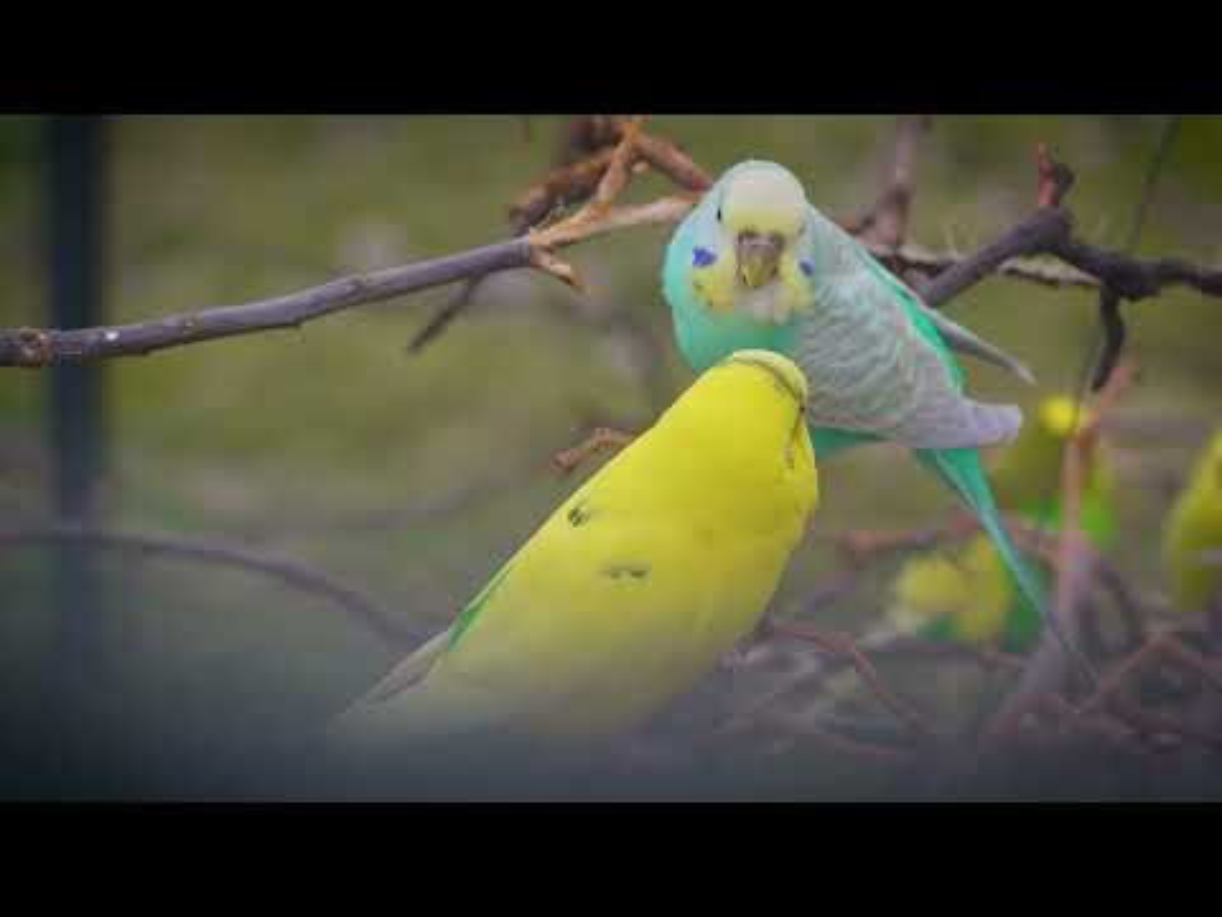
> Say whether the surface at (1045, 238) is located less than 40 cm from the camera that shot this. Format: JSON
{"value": false}
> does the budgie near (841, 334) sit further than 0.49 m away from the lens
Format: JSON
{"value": true}
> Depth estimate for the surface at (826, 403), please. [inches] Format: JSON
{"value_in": 27.0}
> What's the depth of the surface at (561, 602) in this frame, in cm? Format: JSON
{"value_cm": 61.5}
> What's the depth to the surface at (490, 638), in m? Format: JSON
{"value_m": 0.617}
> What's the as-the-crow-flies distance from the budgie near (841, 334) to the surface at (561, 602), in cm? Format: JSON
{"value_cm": 12.0}
